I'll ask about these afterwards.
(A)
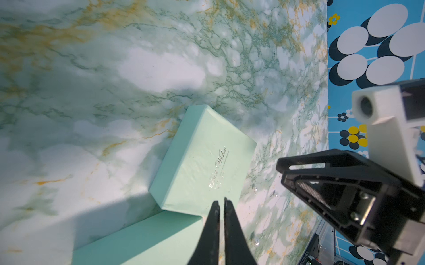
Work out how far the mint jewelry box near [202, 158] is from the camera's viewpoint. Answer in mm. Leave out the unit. 142
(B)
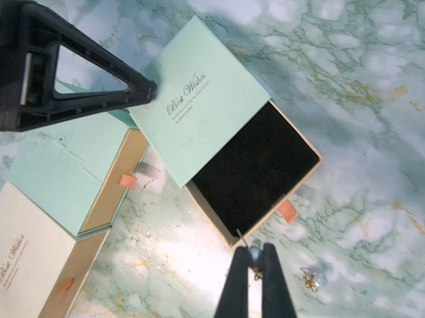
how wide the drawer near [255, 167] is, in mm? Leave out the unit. 55
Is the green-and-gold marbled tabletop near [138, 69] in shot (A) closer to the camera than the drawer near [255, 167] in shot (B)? Yes.
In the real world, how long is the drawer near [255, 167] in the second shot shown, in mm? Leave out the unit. 86
